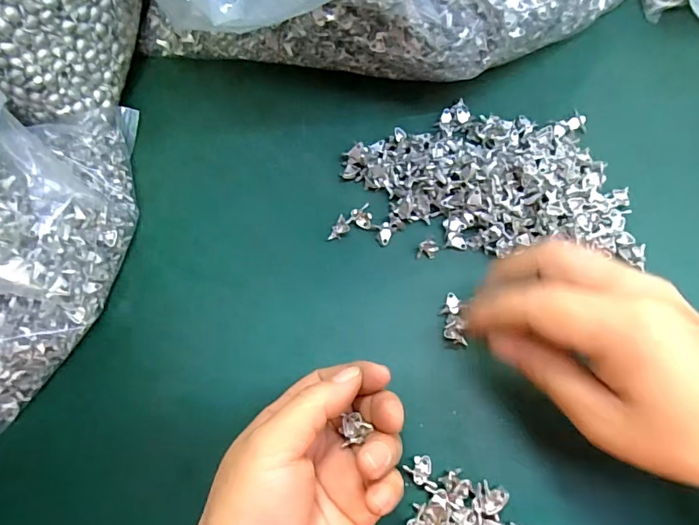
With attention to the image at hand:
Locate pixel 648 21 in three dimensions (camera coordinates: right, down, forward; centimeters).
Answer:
(21.7, -17.4, 33.7)

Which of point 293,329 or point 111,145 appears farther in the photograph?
point 111,145

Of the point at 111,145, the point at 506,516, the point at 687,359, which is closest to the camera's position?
the point at 687,359

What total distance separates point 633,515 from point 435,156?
0.734 ft

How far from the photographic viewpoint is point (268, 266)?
0.284 meters

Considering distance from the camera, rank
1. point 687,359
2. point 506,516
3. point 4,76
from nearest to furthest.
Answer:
point 687,359 → point 506,516 → point 4,76

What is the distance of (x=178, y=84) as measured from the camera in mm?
335

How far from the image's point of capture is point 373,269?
0.930ft

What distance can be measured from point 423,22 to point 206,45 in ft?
0.482

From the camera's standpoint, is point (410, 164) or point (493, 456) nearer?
point (493, 456)

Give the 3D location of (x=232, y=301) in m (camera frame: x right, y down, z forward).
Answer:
(-0.069, 0.023, 0.275)

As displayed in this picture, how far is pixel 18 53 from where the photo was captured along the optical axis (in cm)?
25.7

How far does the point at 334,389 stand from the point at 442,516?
0.294ft

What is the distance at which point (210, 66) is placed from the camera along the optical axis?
0.337m

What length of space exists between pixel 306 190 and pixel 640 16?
0.911 ft

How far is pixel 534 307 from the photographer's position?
0.194m

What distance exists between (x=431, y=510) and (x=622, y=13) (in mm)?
361

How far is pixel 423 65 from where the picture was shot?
27.5 cm

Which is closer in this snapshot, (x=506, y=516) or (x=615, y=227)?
(x=506, y=516)

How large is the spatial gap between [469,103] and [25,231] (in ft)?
0.914

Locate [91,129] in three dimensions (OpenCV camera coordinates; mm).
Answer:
(-164, -84, 294)

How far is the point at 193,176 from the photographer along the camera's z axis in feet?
0.995

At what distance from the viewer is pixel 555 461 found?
0.248 meters
